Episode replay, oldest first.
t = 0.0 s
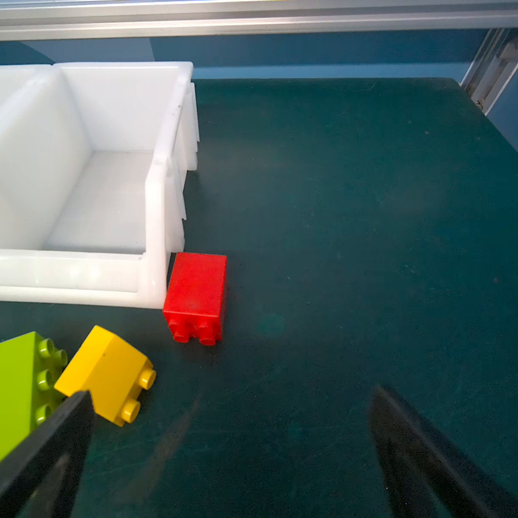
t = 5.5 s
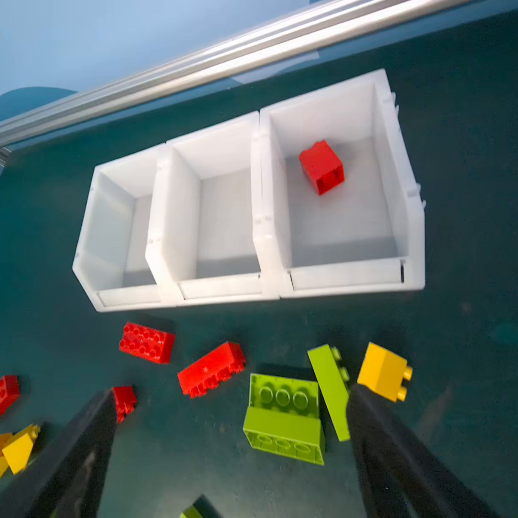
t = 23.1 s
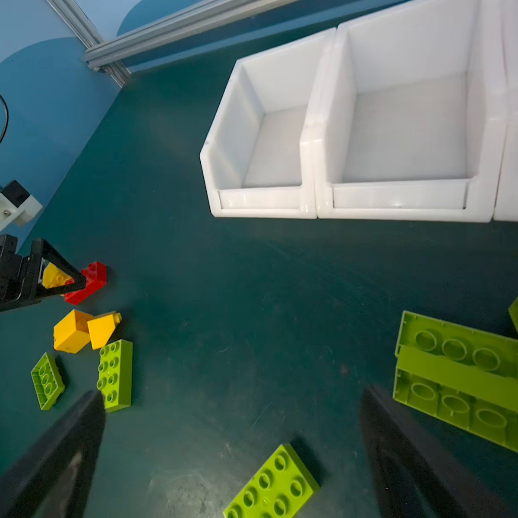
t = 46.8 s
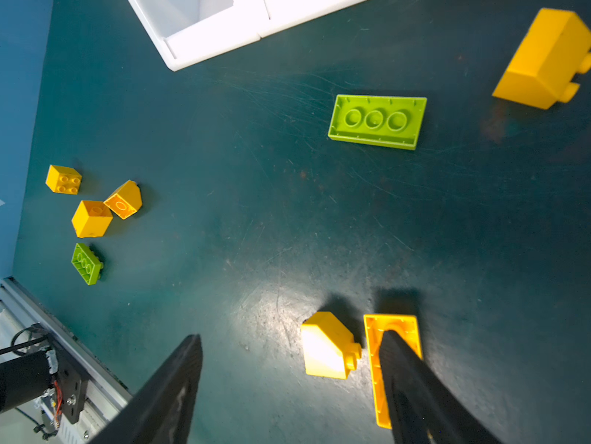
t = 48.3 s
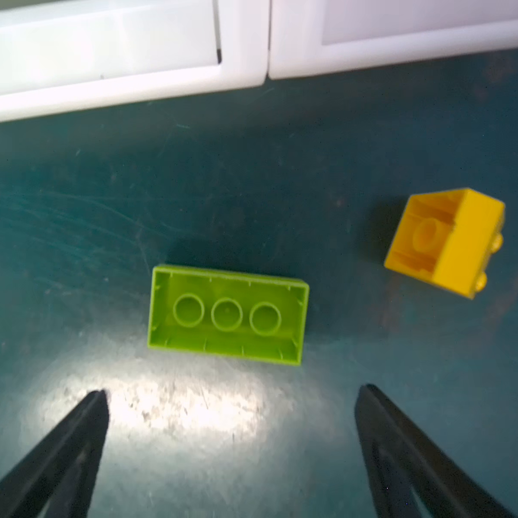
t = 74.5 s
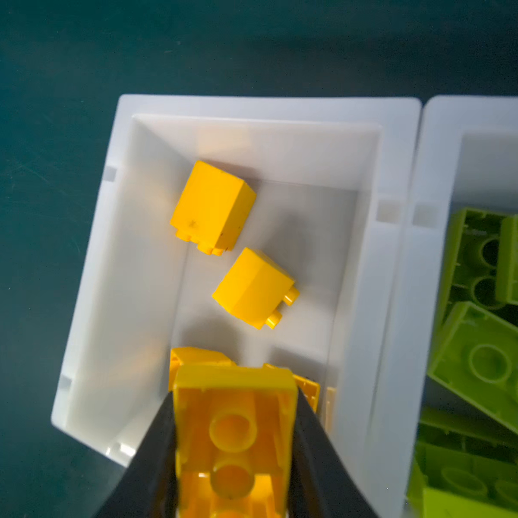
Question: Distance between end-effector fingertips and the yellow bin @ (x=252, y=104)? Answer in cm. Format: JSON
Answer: {"result_cm": 11.0}

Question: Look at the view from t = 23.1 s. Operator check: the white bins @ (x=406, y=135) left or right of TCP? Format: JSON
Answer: {"result": "right"}

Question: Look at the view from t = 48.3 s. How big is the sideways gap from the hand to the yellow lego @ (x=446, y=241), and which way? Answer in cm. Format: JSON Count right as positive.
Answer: {"right_cm": 7.4}

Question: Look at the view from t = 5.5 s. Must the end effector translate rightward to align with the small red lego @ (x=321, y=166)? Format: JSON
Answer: {"result": true}

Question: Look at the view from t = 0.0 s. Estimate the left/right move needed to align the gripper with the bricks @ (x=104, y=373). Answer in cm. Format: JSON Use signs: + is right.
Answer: {"right_cm": -6.3}

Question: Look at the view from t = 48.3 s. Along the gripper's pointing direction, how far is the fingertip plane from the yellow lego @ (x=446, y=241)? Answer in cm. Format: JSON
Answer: {"result_cm": 3.0}

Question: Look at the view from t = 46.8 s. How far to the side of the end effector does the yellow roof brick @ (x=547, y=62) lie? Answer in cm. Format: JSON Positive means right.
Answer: {"right_cm": 13.5}

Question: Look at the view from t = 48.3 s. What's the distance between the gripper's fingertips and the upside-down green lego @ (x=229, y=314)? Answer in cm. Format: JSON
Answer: {"result_cm": 3.7}

